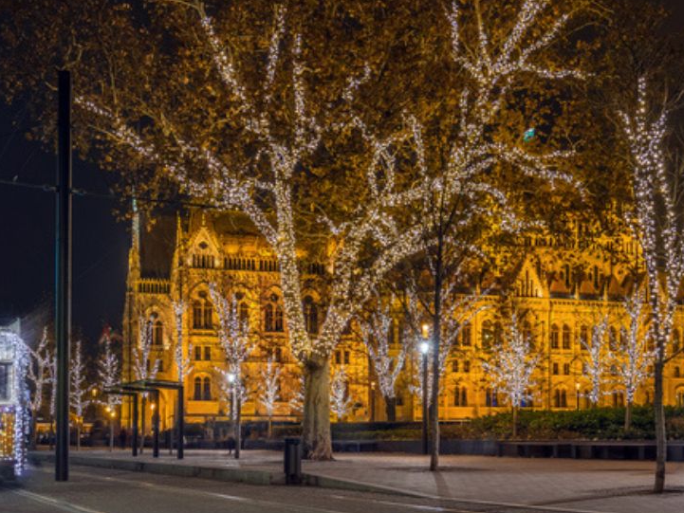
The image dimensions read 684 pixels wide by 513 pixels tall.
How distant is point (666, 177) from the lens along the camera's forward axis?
2102cm

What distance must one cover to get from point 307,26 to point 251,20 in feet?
4.64

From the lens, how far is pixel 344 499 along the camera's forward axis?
65.0 feet

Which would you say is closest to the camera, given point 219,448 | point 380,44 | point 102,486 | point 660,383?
point 660,383

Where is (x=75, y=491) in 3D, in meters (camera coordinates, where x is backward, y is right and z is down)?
(-22.43, -4.83, 4.27)

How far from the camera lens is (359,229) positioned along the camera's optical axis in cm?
3009

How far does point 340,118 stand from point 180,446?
1431 centimetres

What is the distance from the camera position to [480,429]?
46952mm

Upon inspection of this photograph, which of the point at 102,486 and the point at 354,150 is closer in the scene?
the point at 102,486

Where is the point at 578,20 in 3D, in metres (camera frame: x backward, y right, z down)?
(-28.80, 5.63, -5.64)

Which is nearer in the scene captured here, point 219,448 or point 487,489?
point 487,489

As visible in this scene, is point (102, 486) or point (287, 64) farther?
point (287, 64)

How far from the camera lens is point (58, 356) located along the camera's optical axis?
920 inches

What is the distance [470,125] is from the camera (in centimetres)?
2838

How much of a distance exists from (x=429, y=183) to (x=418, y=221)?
37.8 inches

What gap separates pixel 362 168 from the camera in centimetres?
2978

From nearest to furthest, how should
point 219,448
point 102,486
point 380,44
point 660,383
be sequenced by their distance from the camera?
point 660,383
point 102,486
point 380,44
point 219,448

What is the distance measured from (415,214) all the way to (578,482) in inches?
421

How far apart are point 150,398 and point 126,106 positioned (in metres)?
24.4

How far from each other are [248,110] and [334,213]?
17.0ft

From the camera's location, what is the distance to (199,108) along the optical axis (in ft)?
97.9

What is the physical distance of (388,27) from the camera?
2849 cm

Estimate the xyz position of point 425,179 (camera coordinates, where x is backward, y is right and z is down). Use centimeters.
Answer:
(-2698, 185, -171)
